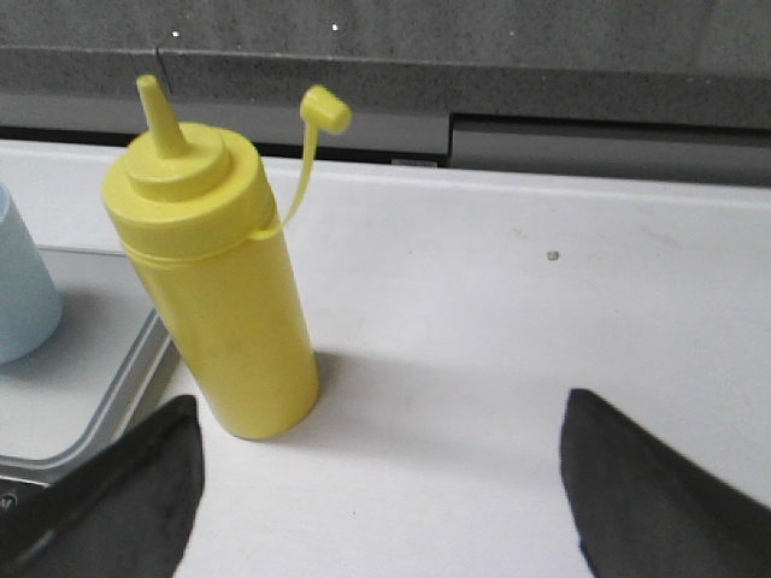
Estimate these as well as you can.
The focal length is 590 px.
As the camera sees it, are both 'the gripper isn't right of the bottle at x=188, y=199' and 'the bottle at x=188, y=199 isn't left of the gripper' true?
No.
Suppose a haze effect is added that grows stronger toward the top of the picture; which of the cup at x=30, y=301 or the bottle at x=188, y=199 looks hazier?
The bottle.
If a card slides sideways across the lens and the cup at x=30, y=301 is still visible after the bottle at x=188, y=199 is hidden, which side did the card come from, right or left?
Right.
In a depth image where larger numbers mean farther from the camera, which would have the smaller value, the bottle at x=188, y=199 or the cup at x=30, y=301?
The bottle.
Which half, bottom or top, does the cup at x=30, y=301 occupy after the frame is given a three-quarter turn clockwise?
Bottom.
